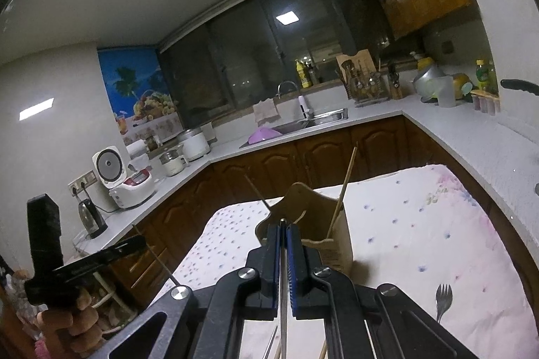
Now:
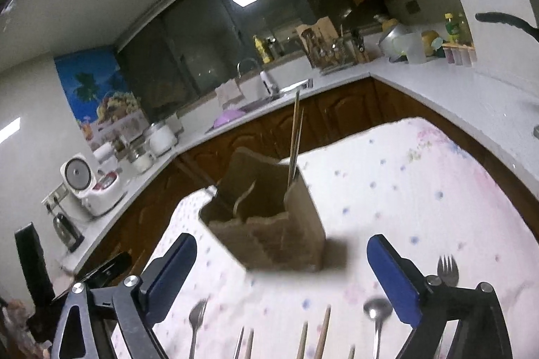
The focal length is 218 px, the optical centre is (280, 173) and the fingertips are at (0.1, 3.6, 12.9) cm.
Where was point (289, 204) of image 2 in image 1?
[334, 233]
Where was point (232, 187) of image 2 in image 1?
[286, 212]
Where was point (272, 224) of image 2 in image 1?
[318, 246]
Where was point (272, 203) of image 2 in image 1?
[318, 229]
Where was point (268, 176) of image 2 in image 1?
[317, 207]
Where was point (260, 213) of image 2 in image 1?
[308, 236]
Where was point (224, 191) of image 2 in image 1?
[277, 214]
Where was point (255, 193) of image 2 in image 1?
[304, 219]
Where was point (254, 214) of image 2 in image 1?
[304, 237]
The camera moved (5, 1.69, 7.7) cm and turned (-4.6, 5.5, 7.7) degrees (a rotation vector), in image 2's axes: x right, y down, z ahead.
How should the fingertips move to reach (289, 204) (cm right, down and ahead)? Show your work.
Match in image 1: (334, 233)
Lens distortion: too large to triangulate
Estimated depth ≈ 23.7 cm
Right of the camera = (x - centre x) · depth / focal length = (289 - 280) · 23.7 / 218 = 1.0 cm
Down from the camera = (y - centre y) · depth / focal length = (204 - 173) · 23.7 / 218 = 3.4 cm
From the fingertips = (right, down, depth) - fingertips = (1.0, 3.4, 23.7) - (0.1, 3.6, 12.9) = (0.9, -0.2, 10.8) cm
Would closing now pinch that exact spot? no
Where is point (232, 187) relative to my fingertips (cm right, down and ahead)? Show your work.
Match in image 1: (286, 212)
Lens distortion: small
Corrected for the turn = (286, 212) rotated by (4.6, -5.5, -7.7) degrees = (269, 194)
Parallax in x = 269 - 232 = 37 px
Pixels from centre = 269 - 280 = -11 px
Depth = (focal length · move right - pixels from centre · move ahead) / parallax = (218 · 5 - (-11) · 7.7) / 37 = (1090 - (-84.7)) / 37 = 1174.7 / 37 = 31.7 cm
Right of the camera ≈ -7.1 cm
Down from the camera ≈ 2.1 cm
From the fingertips = (right, down, depth) - fingertips = (-7.1, 2.1, 31.7) - (0.1, 3.6, 12.9) = (-7.2, -1.5, 18.8) cm
Would closing now pinch that exact spot? no
